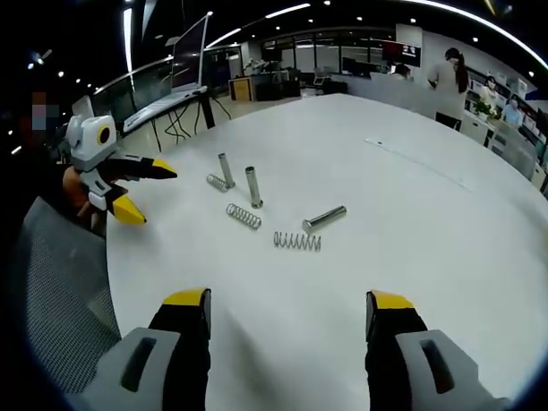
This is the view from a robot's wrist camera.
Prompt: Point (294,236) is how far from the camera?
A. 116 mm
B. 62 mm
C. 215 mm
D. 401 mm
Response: C

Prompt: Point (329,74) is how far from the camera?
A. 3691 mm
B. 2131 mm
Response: A

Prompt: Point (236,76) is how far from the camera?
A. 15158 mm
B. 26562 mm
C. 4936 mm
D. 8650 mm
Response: C

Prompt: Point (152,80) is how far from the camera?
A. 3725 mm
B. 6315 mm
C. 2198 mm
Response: A

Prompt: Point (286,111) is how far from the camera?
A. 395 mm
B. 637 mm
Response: B

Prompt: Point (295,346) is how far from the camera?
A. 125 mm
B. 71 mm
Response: A

